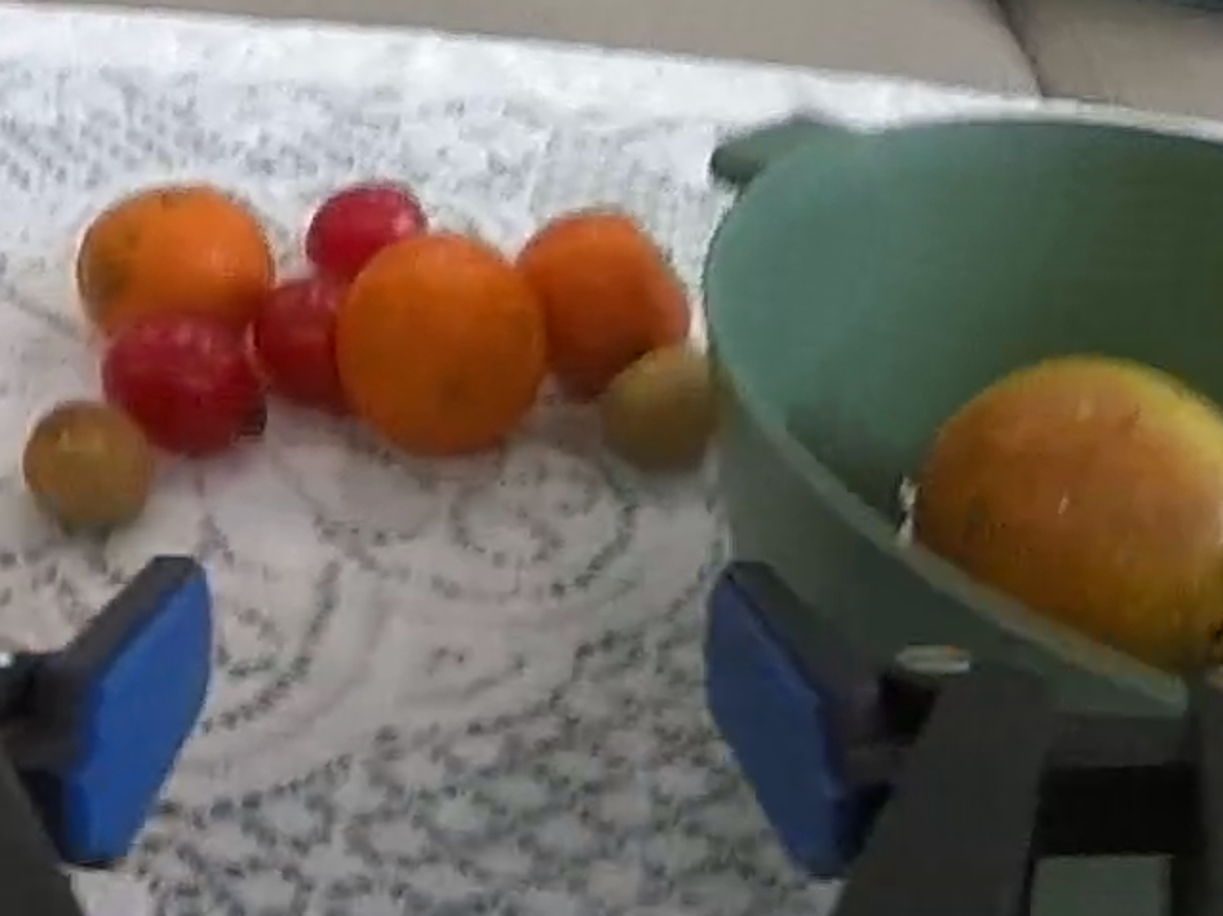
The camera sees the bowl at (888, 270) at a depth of 27.5 cm.
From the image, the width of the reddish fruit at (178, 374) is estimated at 3.4 cm.
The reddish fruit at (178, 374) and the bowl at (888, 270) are 14.8 cm apart.
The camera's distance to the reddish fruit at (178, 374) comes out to 30.0 cm.
